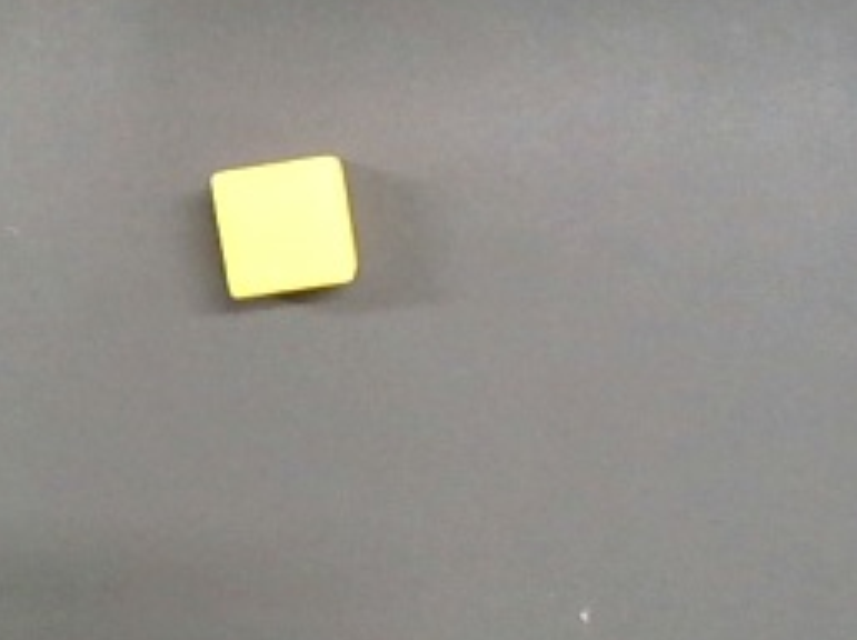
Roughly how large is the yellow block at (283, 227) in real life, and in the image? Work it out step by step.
Real size: about 5.1 cm
Endpoints: (222, 237), (350, 217)
Size in pixels = sqrt((350 - 222)^2 + (237 - 217)^2) = 130 px
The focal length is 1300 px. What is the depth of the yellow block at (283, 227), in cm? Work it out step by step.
Depth = focal length * real size / size in pixels = 1300 * 5.1 / 130 = 51.0 cm
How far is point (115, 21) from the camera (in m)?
0.55
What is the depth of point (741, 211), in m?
0.55
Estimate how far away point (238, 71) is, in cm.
54.8
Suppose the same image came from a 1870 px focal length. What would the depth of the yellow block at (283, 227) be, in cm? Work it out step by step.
Depth = focal length * real size / size in pixels = 1870 * 5.1 / 130 = 73.4 cm
